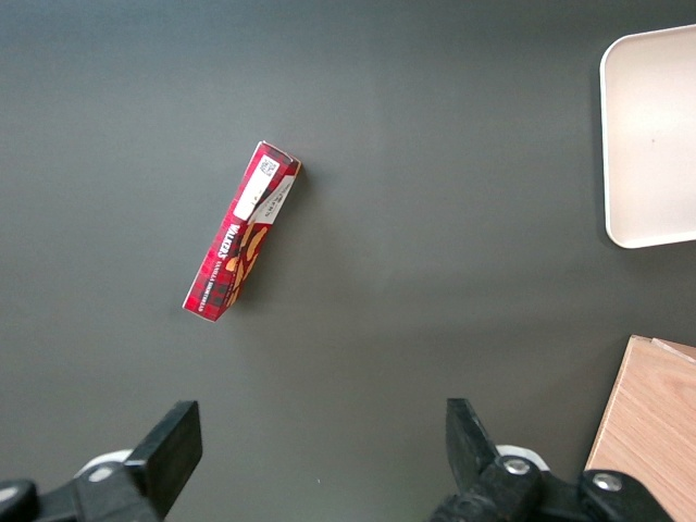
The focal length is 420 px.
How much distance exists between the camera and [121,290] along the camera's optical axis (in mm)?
581

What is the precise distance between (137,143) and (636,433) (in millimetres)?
751

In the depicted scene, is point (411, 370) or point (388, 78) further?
point (411, 370)

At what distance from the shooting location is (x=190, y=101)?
1.764 ft

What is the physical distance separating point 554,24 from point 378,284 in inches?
15.54

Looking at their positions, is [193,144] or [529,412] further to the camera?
[529,412]

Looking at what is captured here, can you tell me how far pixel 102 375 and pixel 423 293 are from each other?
1.547 ft

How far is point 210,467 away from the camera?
0.627 m

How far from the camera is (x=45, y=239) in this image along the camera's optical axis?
0.569m

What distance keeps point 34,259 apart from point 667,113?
86.2 centimetres

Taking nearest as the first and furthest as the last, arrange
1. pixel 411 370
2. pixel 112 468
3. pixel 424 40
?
pixel 112 468
pixel 424 40
pixel 411 370

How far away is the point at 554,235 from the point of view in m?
0.568

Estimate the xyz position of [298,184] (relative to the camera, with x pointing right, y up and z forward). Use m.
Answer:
(-0.069, 0.109, 0.556)

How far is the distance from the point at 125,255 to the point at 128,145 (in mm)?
146

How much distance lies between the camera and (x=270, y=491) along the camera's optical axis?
63.5 cm

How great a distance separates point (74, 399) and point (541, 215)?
0.706 metres

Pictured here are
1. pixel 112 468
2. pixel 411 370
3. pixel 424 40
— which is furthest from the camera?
pixel 411 370

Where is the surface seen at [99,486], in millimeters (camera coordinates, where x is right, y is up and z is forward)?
(-55, -48, 92)

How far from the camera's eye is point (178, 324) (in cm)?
58.9

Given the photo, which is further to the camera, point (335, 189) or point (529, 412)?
point (529, 412)

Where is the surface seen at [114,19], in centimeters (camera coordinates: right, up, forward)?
(-29.3, 30.7, 51.9)

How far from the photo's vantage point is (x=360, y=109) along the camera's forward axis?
541mm

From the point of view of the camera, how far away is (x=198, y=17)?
519 millimetres
